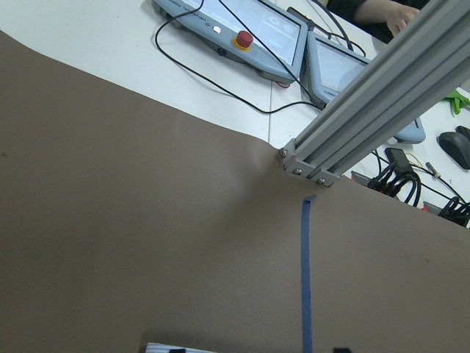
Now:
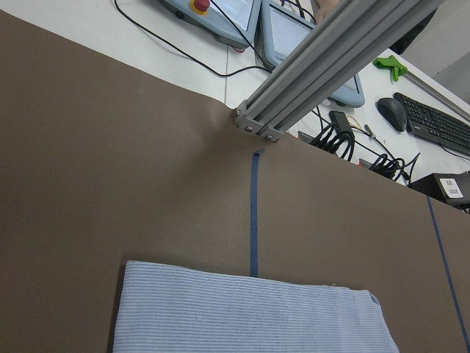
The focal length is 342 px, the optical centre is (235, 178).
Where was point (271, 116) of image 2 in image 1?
[324, 158]
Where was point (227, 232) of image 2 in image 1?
[273, 301]
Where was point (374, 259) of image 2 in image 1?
[458, 333]
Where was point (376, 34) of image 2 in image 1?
[461, 56]
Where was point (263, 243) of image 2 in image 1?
[318, 314]
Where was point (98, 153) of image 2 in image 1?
[123, 204]
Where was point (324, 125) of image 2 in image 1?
[383, 165]
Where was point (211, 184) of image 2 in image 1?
[253, 240]
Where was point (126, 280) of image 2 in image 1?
out of view
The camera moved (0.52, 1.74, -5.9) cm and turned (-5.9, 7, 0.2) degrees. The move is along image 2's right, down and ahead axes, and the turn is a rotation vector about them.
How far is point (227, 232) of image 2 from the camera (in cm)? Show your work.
Match in image 1: (273, 301)
Lens distortion: small
Without the rotation = (273, 301) rotated by (5.9, -7, -0.2) degrees = (231, 262)
Shift in y = 262 - 232 = 30 px
Pixels from centre = 262 - 178 = 84 px
Depth = (focal length * move down - pixels from centre * move ahead) / shift = (342 * 1.74 - 84 * (-5.9)) / 30 = (595.08 - (-495.6)) / 30 = 1090.68 / 30 = 36.4 cm
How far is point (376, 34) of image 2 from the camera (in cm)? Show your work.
Match in image 1: (461, 56)
Lens distortion: small
Without the rotation = (461, 56) rotated by (5.9, -7, -0.2) degrees = (413, 24)
Shift in x = 413 - 376 = 37 px
Pixels from centre = 413 - 235 = 178 px
Depth = (focal length * move right - pixels from centre * move ahead) / shift = (342 * 0.52 - 178 * (-5.9)) / 37 = (177.84 - (-1050.2)) / 37 = 1228.04 / 37 = 33.2 cm
